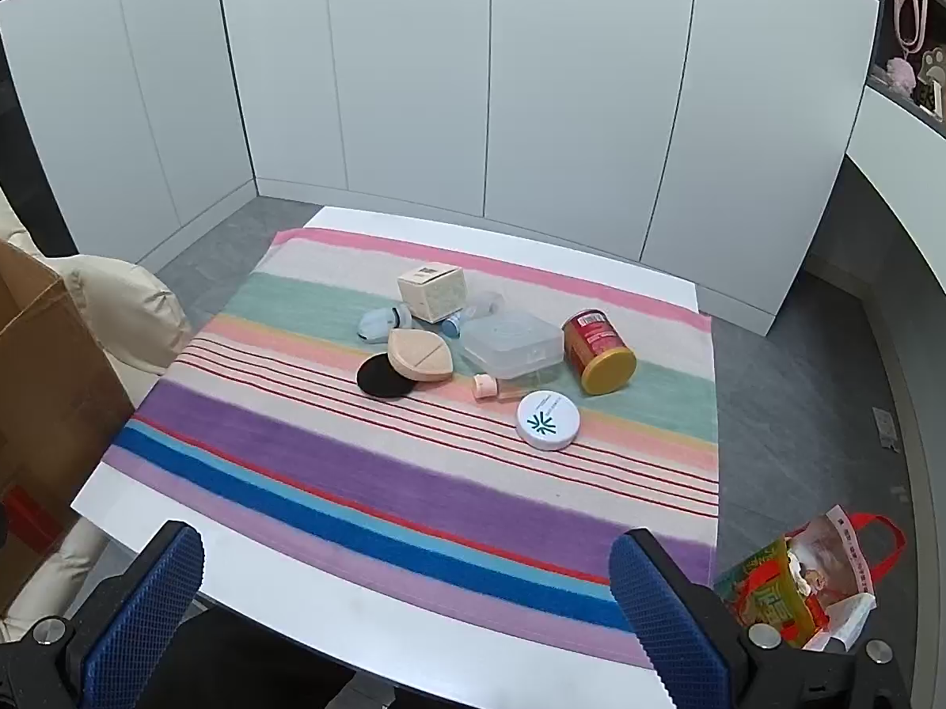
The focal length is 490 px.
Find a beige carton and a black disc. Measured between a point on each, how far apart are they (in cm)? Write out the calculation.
Beige carton: at (433, 288), depth ≈ 46.9 cm
Black disc: at (384, 374), depth ≈ 45.4 cm
Offset across the image ≈ 9.7 cm
Depth offset = 46.9 - 45.4 = 1.5 cm
Total distance = √(offset across the image² + depth offset²) = √(9.7² + 1.5²) = 9.8 cm
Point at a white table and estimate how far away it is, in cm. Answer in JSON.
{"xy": [370, 641], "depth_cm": 30.7}
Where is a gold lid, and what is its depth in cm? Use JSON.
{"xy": [608, 374], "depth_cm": 41.7}
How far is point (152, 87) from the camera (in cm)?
109.1
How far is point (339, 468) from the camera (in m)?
0.400
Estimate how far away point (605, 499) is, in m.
0.367
